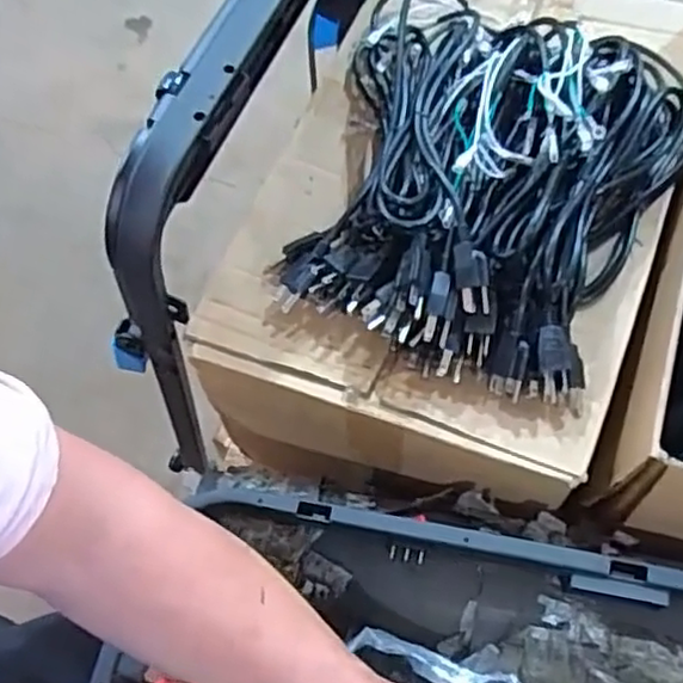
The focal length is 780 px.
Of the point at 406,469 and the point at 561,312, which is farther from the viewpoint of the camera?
the point at 406,469

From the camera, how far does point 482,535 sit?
22.87 inches

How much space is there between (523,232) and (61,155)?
5.976ft

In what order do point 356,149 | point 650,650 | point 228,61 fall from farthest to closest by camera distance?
point 356,149 → point 228,61 → point 650,650

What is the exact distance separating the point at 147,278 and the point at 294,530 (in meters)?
0.235

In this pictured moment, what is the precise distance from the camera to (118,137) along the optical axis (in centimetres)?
212.5

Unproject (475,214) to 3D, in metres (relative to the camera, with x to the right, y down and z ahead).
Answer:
(0.115, -0.108, 0.672)

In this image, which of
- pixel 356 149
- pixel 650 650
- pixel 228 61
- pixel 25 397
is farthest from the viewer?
pixel 356 149

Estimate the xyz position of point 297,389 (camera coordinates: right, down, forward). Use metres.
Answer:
(-0.035, 0.040, 0.631)

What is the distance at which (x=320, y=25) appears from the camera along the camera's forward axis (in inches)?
38.65

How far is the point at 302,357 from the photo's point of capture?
0.649m

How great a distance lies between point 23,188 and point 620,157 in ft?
6.212

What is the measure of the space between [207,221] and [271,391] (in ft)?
4.348

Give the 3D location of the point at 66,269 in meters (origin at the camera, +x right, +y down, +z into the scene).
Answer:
(-0.752, -0.195, 2.145)

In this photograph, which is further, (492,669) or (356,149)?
(356,149)

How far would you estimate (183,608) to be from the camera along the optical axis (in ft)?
1.431

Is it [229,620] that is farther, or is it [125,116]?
[125,116]

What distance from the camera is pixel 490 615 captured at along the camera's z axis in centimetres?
59.5

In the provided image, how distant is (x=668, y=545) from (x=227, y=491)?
0.362m

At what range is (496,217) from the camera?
2.129ft

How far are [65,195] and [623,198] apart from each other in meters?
1.783

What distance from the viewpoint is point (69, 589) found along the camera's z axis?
42.8 centimetres

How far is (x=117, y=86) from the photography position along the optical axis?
2.248 metres
